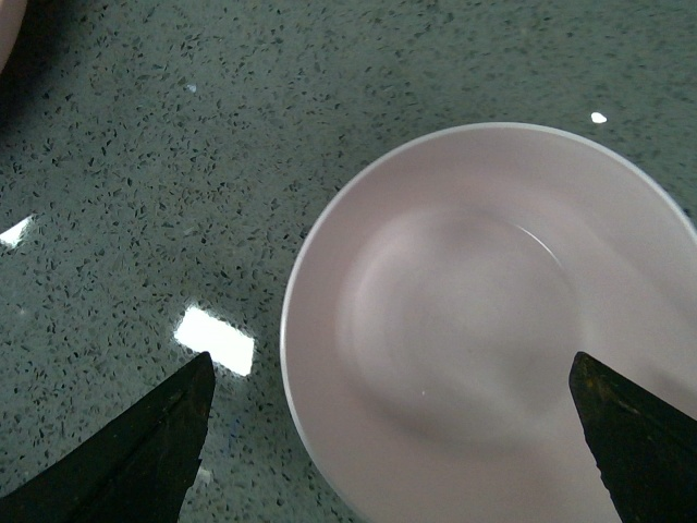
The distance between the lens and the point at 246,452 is 6.1 in.
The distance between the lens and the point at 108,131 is 6.5 in.
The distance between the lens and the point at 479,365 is 6.1 in.
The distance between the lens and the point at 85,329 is 6.3 in.
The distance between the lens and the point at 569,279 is 6.1 in.
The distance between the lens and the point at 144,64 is 6.6 in.
